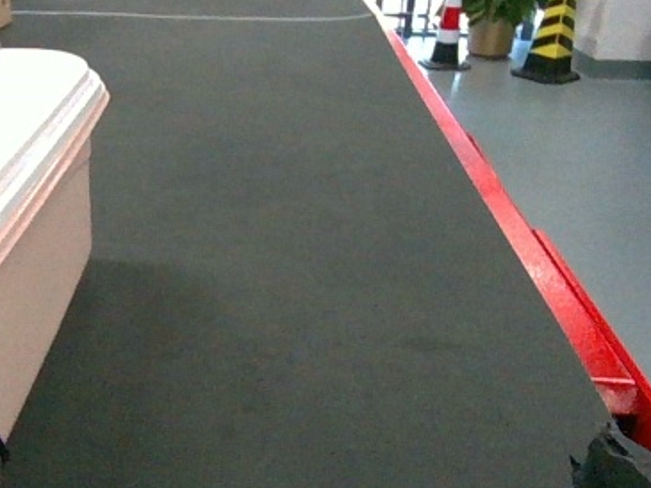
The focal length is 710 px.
Query: need to line the fingers up with the red strip at (x=626, y=392), which way, left or right?
Result: right
Query: Would the hand remain short of the red strip at (x=626, y=392) following a 140 mm forward move along its axis?
Result: Yes.
